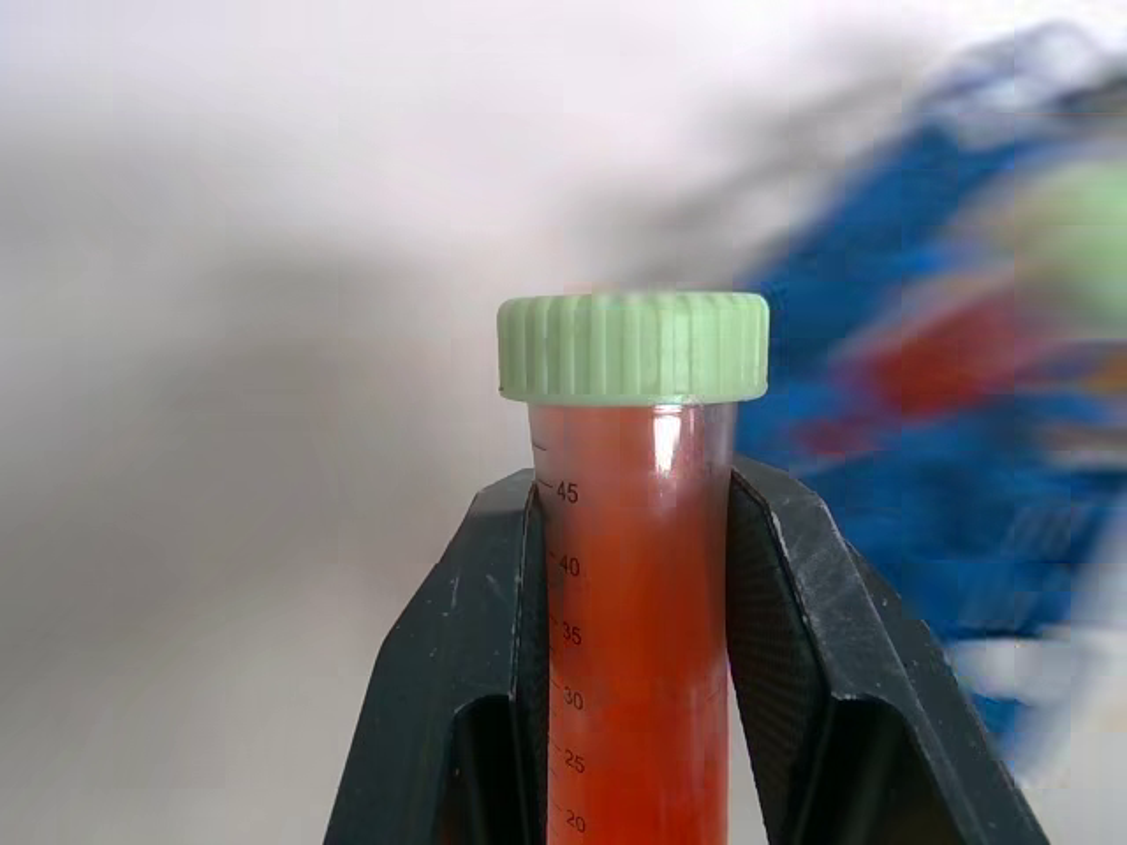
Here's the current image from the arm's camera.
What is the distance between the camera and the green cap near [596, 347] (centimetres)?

7.5 cm.

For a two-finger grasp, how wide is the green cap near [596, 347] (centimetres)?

1.2 cm.

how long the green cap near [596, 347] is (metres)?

0.032 m.

